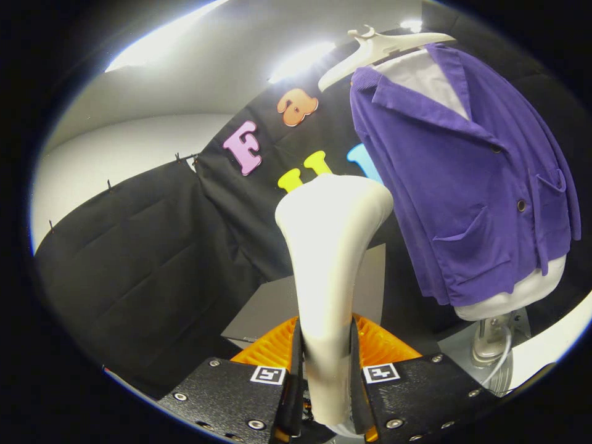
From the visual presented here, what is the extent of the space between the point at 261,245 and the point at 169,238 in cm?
54.2

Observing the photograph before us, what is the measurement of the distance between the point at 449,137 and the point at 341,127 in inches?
25.08

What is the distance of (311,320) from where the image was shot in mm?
105

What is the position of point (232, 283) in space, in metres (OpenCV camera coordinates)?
(-0.377, 0.397, 1.080)

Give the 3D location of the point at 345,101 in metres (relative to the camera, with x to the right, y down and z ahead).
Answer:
(0.194, -0.611, 0.718)

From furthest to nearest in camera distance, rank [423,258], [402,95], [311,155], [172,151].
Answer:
[172,151], [311,155], [423,258], [402,95]

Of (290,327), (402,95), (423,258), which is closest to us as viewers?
(290,327)

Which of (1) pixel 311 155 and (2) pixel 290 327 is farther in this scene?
(1) pixel 311 155

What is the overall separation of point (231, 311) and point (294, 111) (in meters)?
1.24

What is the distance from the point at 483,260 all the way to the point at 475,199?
0.481ft

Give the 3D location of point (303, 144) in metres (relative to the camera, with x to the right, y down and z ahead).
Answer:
(0.024, -0.418, 0.891)

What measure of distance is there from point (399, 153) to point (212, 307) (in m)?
1.13

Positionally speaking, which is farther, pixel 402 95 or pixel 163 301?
pixel 163 301

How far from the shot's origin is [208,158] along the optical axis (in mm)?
1165

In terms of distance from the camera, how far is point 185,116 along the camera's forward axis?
1.55 metres

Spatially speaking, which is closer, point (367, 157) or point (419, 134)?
point (419, 134)

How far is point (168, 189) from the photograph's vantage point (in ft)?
3.50

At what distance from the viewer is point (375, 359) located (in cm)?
6.8

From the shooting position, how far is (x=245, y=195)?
1.12 metres

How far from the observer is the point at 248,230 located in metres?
1.15

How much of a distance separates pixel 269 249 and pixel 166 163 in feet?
3.21

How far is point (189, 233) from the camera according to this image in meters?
1.06

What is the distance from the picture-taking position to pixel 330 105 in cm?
75.8
